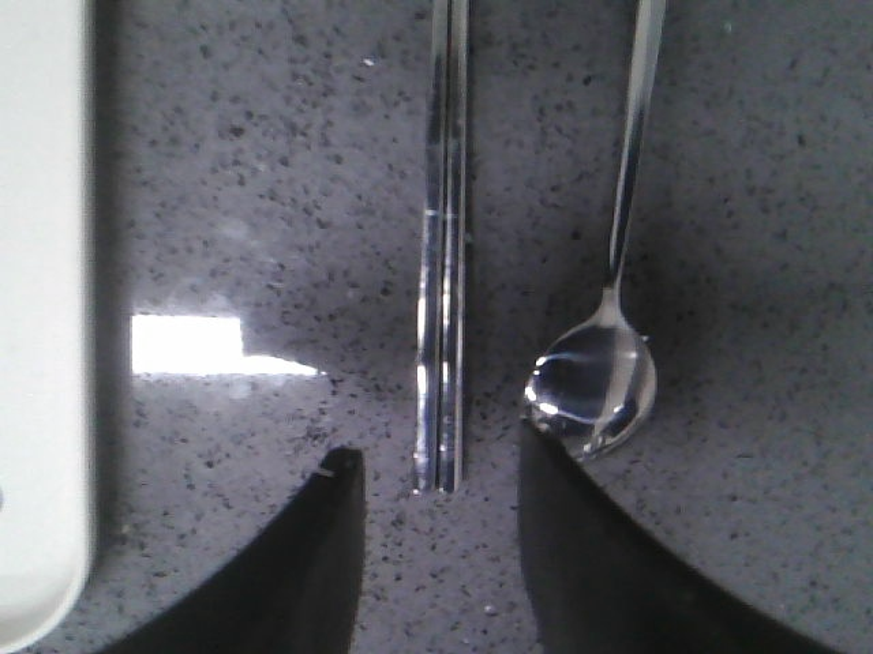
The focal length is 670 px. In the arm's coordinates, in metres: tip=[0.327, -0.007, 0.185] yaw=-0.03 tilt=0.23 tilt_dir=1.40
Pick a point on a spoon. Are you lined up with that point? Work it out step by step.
Spoon: at (589, 391)
Spot straight below the gripper: (437, 386)
Gap right in the image ≈ 0.044 m
Gap up in the image ≈ -0.004 m
Image right, in the arm's axes = (cos(yaw), sin(yaw)) = (cos(-0.03), sin(-0.03)) = (1.000, -0.030)
Image up, in the arm's axes = (-sin(yaw), cos(yaw)) = (0.030, 1.000)
Move = gap right · image right + gap up · image up = 0.044 · (1.000, -0.030) + (-0.004) · (0.030, 1.000) = (0.044, -0.005) m
Target = tip + move = (0.327, -0.007) + (0.044, -0.005) = (0.371, -0.012) m
Distance to move = √(0.044² + (-0.005)²) = 0.044 m
Lined up (within 0.02 m)? 0.044 ≥ 0.02, so no
